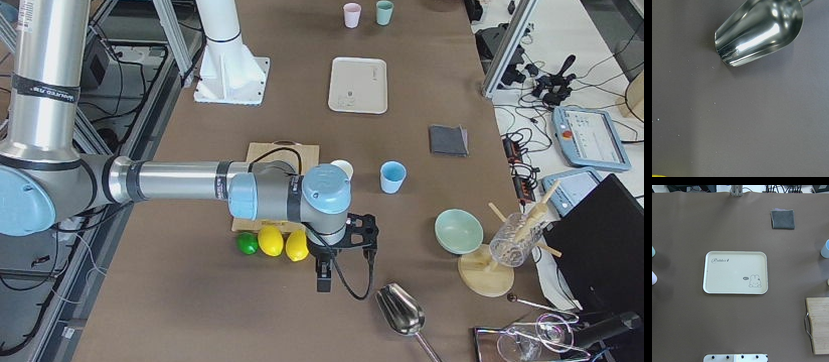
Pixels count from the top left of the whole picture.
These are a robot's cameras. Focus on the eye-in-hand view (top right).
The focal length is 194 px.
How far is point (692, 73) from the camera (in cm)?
34.2
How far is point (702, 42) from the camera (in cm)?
34.2
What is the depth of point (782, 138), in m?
0.349
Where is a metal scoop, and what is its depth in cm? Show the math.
Location: (760, 31)
Edge pixels: (714, 44), (802, 9)
Size in the image = √((802 - 714)² + (44 - 9)²) = 95 px
Actual size ≈ 15.0 cm
Distance from the camera = focal length · actual size / size in the image = 194 · 15.0 / 95 = 30.6 cm
